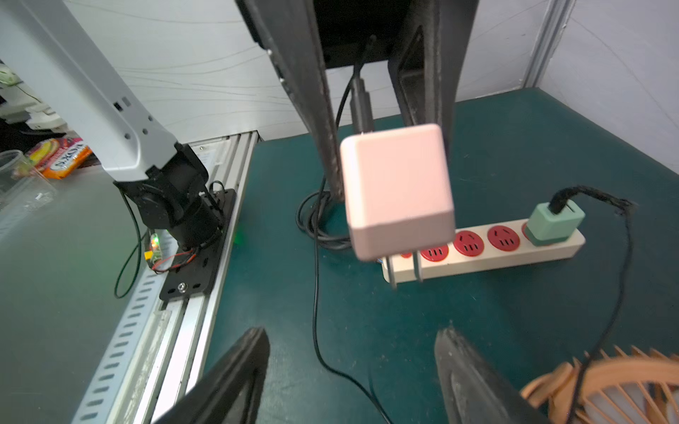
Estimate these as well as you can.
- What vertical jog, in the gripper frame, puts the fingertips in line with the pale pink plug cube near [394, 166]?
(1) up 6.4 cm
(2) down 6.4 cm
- 1
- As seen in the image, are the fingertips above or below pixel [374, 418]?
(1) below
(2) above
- 2
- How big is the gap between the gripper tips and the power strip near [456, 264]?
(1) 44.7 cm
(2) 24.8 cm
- 2
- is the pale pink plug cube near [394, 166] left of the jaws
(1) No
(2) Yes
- 1
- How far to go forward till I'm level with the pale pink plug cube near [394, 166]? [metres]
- 0.012 m
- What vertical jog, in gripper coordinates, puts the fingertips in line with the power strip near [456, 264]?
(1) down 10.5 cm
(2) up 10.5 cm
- 1
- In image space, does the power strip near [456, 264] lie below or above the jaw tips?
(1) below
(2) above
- 2
